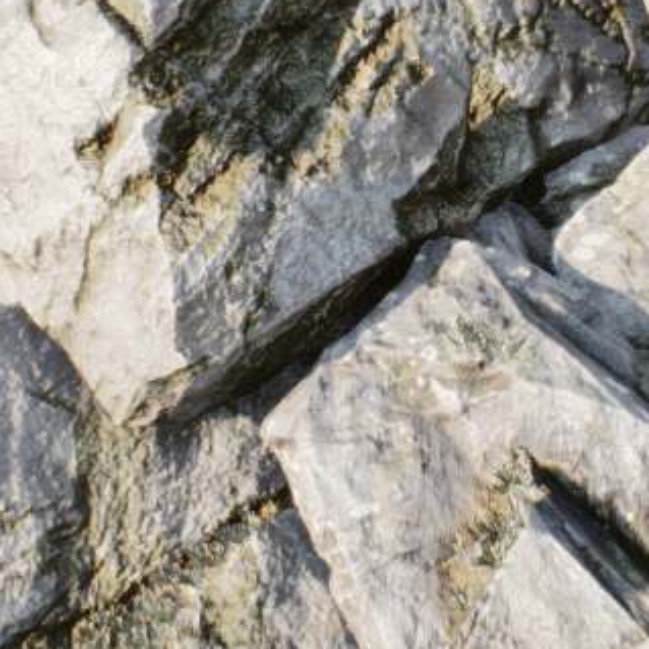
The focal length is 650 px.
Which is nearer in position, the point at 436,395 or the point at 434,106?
the point at 436,395

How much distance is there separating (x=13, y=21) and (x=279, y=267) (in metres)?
5.75

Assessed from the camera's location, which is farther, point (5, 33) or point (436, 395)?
point (5, 33)

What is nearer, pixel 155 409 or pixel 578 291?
pixel 578 291

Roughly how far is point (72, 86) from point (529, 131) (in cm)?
657

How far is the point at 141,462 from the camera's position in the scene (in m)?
10.2

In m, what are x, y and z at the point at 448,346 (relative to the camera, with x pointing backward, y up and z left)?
(-8.30, -0.26, -1.62)

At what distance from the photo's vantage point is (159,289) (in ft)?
29.2

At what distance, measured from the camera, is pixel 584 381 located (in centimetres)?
730

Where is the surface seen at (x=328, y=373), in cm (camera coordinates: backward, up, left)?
(-901, -61, -11)

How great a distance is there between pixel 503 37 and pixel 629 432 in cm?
600

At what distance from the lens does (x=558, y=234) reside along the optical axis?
9371mm

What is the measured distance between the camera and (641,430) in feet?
22.5

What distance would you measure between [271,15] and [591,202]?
5.51 metres

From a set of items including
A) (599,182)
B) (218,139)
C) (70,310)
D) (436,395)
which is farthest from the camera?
(70,310)

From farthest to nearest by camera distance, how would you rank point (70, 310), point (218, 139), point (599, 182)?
point (70, 310), point (599, 182), point (218, 139)

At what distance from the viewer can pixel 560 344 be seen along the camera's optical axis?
769 cm

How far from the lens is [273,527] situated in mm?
9208

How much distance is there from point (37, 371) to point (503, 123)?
8166mm

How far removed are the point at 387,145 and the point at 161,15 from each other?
3398 millimetres

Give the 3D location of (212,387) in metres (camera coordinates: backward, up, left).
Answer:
(-9.55, -0.80, 1.47)

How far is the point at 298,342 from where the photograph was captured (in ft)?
32.2

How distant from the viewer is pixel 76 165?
940 centimetres
